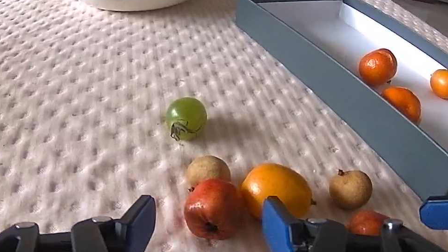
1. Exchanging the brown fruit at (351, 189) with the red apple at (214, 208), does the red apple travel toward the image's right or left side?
right
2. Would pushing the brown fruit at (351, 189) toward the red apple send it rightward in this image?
no
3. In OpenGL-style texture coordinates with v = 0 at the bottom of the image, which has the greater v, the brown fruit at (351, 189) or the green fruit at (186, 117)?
the green fruit
